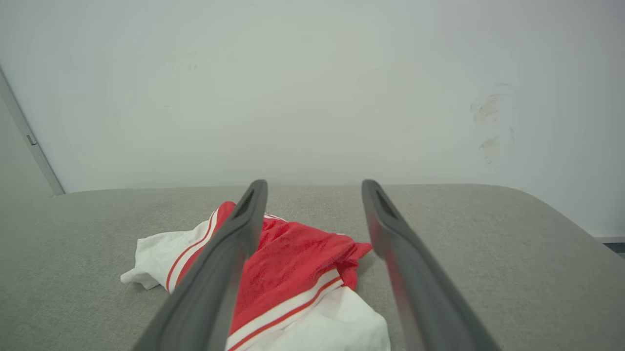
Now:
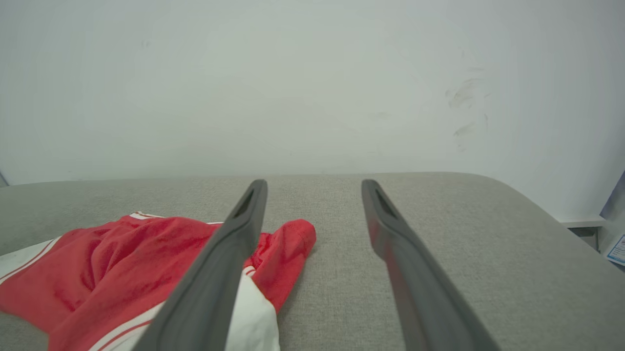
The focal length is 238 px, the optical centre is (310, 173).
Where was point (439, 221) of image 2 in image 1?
[466, 229]
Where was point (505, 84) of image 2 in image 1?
[530, 98]
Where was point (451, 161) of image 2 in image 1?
[478, 174]
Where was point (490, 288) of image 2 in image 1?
[517, 289]
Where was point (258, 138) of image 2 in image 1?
[290, 152]
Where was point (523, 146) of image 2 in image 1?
[551, 159]
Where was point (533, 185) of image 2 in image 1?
[564, 198]
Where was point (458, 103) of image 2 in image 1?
[483, 117]
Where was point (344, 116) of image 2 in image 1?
[372, 131]
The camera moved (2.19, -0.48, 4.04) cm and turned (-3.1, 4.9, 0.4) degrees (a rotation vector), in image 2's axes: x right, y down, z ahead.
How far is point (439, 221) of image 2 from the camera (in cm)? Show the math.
Match in image 1: (466, 229)
Lens distortion: small
Without the rotation = (466, 229) rotated by (3.1, -4.9, -0.4) degrees = (437, 212)
Shift in y = 212 − 221 = -9 px, too small to triangulate
Depth ≈ 30.9 cm
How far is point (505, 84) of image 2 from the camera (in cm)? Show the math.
Match in image 1: (530, 98)
Lens distortion: too large to triangulate
Depth ≈ 53.2 cm
